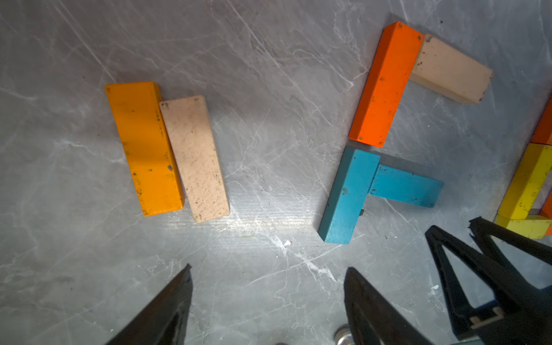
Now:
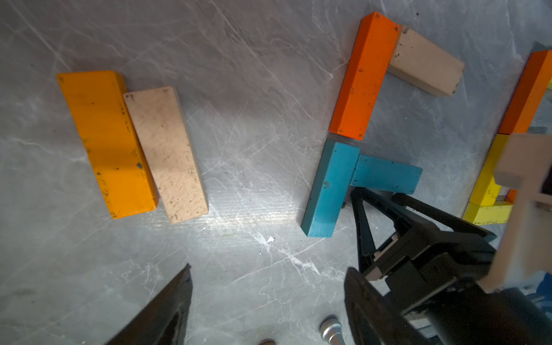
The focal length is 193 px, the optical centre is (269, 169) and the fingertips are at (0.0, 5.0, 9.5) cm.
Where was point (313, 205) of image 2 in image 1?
[331, 211]
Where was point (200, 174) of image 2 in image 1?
[223, 177]
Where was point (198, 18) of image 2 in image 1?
[227, 32]
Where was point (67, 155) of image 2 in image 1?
[107, 157]
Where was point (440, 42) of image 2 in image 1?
[465, 49]
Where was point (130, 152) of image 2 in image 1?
[162, 155]
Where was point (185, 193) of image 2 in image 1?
[209, 194]
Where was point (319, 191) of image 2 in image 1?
[337, 197]
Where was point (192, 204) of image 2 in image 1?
[216, 205]
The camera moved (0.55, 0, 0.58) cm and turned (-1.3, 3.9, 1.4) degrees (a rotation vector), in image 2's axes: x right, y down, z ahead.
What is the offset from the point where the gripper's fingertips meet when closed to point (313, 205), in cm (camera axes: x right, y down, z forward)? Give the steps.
In image 1: (331, 211)
Lens distortion: small
With the camera's turn undone = (331, 211) rotated by (1.3, -3.9, -1.4) degrees = (317, 204)
Disparity in x = 317 - 313 = 4 px, too small to triangulate
Depth ≈ 18.5 cm
Right of the camera ≈ 4.2 cm
Down from the camera ≈ 3.2 cm
Offset = (right, down, depth) - fingertips = (4.2, 3.2, 18.5) - (0.0, 5.0, 9.5) = (4.2, -1.8, 9.0) cm
Between the fingers? no
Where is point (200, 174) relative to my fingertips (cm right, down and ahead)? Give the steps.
In image 1: (223, 177)
Lens distortion: small
With the camera's turn undone = (223, 177) rotated by (1.3, -3.9, -1.4) degrees = (209, 174)
Disparity in x = 209 - 200 = 9 px, too small to triangulate
Depth ≈ 15.2 cm
Right of the camera = (x - centre x) · depth / focal length = (200 - 269) · 15.2 / 193 = -5.4 cm
Down from the camera = (y - centre y) · depth / focal length = (174 - 169) · 15.2 / 193 = 0.4 cm
Offset = (right, down, depth) - fingertips = (-5.4, 0.4, 15.2) - (0.0, 5.0, 9.5) = (-5.4, -4.6, 5.7) cm
Between the fingers? no
